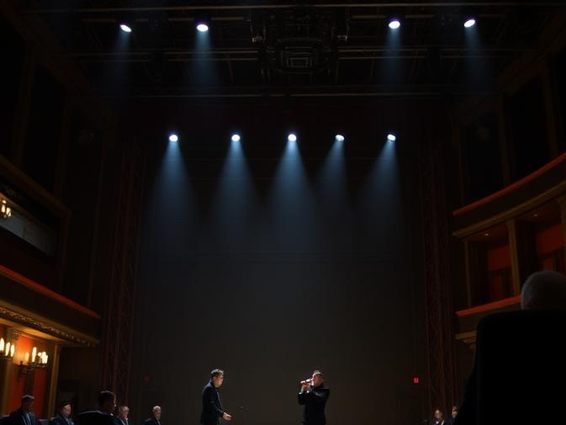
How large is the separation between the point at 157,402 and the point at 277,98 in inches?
307

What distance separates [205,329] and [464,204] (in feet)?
22.8

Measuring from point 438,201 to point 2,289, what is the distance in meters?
9.53

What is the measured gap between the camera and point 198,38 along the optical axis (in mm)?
13255

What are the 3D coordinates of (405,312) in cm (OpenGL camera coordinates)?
(301, -245, -1464)

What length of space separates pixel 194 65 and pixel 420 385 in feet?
29.7

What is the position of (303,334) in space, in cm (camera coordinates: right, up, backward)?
(50, -299, -1474)

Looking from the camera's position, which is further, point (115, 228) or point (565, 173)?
point (115, 228)

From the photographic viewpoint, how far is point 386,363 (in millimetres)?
14254

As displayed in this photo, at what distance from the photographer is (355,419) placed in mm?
13776

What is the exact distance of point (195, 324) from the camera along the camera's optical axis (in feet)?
49.0

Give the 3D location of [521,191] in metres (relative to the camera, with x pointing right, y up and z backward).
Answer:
(5.03, 0.44, -12.58)

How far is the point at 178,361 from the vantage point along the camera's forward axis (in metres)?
14.6

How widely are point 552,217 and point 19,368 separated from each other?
11.6 metres

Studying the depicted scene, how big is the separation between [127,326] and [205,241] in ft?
9.65

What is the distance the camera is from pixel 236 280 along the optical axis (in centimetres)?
1533

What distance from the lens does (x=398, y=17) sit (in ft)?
39.7

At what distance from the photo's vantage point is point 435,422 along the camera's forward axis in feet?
41.8

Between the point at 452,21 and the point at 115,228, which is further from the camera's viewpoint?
the point at 115,228

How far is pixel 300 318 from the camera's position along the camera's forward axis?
14875mm
